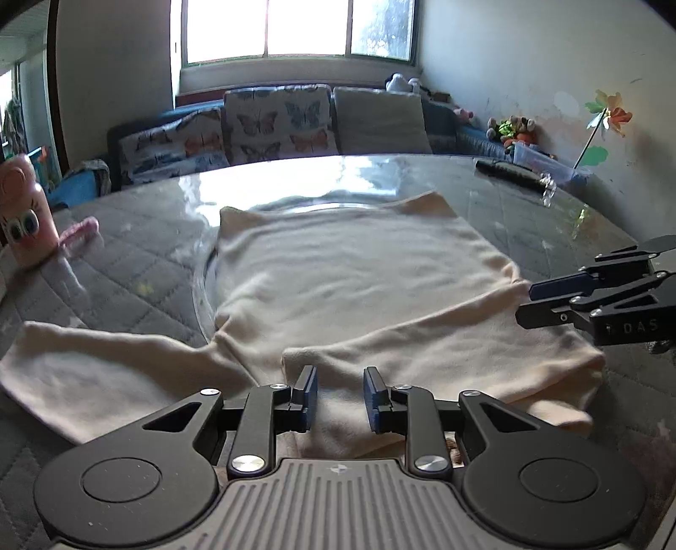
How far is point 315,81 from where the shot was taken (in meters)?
2.096

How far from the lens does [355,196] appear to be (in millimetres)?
421

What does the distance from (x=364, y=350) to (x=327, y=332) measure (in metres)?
0.034

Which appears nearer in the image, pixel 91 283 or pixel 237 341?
pixel 237 341

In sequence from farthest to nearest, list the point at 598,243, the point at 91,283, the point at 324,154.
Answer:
the point at 324,154
the point at 598,243
the point at 91,283

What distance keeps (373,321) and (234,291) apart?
0.114 metres

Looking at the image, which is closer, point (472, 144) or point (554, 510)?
point (554, 510)

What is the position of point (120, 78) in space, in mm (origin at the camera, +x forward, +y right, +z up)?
(1151, -1299, 1286)

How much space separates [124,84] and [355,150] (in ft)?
4.959

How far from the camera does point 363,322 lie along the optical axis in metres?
0.232

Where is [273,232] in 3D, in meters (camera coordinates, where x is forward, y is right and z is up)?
(0.328, -0.073, 0.070)

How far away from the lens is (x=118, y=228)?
0.342 metres

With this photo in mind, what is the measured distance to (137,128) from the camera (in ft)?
4.321

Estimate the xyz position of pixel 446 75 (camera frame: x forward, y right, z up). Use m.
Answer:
(2.044, 0.879, 1.857)

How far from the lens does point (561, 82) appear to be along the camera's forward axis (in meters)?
1.174

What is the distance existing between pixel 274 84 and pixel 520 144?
1.806 metres

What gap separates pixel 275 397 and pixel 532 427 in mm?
81

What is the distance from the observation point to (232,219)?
32.4 cm

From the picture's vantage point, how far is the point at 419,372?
0.190 m

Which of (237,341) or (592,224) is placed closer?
(237,341)

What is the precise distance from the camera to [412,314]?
24.1 cm

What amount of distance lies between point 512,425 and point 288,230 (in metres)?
0.299

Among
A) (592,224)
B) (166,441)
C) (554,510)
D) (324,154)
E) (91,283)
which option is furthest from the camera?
(324,154)
